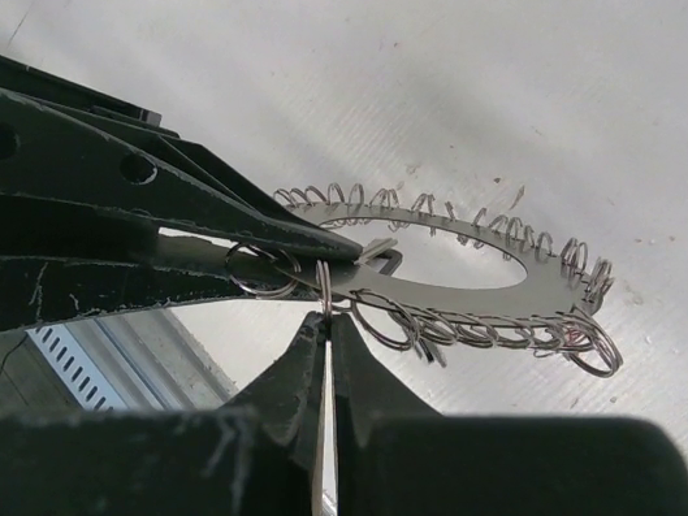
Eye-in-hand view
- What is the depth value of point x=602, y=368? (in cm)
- 29.8 cm
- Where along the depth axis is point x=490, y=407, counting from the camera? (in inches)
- 12.5 in
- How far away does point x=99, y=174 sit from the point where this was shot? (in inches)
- 4.9 in
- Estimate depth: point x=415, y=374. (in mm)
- 332 mm
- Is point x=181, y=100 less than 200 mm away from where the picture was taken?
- no
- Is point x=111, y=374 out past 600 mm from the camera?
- no
